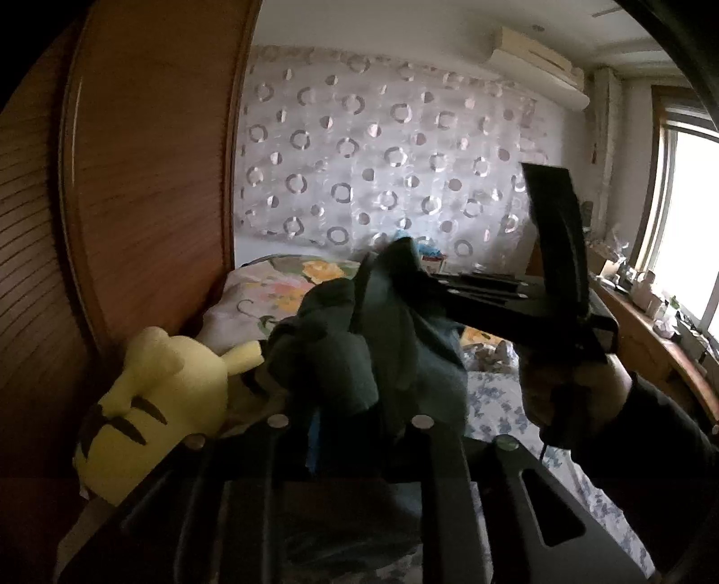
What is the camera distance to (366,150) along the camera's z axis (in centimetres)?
160.0

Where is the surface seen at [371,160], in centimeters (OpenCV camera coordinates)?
(11.5, -94.2, 163.4)

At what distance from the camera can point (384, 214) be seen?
1828mm

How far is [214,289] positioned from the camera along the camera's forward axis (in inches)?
37.74

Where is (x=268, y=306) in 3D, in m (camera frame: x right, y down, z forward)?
(-0.255, 0.002, 0.816)

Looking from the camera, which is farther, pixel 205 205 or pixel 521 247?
pixel 521 247

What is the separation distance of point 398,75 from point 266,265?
4.898ft

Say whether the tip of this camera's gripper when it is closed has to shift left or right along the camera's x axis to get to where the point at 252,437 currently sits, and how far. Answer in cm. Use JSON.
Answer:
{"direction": "left", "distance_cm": 2.9}

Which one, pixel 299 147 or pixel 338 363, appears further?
pixel 299 147

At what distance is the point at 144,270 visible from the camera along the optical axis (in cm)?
53.3

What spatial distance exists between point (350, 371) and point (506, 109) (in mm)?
2180

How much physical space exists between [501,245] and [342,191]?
124.8 centimetres

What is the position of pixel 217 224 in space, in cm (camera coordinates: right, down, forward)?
(-48.6, -29.1, 88.6)

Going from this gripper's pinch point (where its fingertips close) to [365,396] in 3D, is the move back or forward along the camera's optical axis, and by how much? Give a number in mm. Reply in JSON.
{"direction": "back", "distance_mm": 33}

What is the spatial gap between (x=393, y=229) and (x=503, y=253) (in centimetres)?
88.7

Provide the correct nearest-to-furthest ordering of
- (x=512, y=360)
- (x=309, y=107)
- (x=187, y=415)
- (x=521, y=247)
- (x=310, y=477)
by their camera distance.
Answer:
(x=310, y=477), (x=187, y=415), (x=512, y=360), (x=309, y=107), (x=521, y=247)

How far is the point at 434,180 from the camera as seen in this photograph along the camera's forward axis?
1.699 meters

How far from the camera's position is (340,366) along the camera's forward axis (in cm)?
9.8

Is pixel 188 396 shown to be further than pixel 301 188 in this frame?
No

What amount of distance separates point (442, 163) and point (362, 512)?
6.394 ft

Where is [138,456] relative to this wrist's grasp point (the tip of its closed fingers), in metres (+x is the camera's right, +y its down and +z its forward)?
(-0.271, 0.156, 0.103)

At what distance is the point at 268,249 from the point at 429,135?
1385mm

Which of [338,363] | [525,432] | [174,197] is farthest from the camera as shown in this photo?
[174,197]

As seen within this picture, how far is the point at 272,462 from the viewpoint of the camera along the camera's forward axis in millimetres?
61

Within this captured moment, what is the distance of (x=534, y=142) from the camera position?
147.1cm

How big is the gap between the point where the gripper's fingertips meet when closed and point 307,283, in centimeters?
90.1

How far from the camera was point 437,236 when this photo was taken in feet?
6.235
